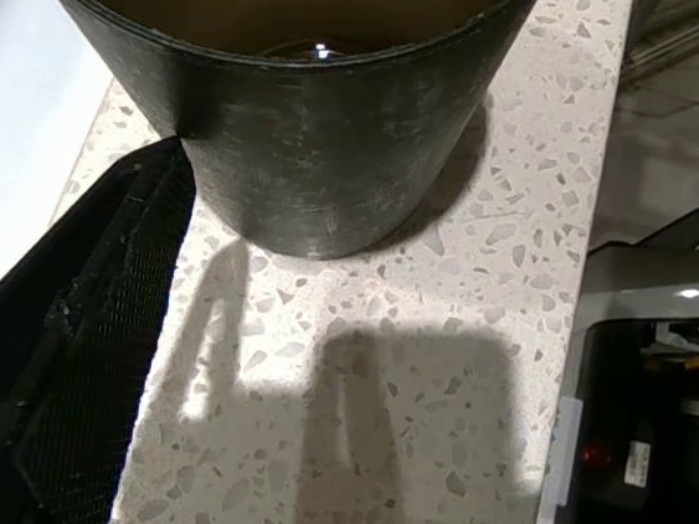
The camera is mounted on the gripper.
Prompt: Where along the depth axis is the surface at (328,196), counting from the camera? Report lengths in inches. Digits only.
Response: 5.8

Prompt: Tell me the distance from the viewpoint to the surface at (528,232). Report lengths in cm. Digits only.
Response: 20.1

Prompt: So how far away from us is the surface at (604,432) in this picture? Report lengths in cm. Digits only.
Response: 78.8

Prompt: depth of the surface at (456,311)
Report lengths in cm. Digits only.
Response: 19.6

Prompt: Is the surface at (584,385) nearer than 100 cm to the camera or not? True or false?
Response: true

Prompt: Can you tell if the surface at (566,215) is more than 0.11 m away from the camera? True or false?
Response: true

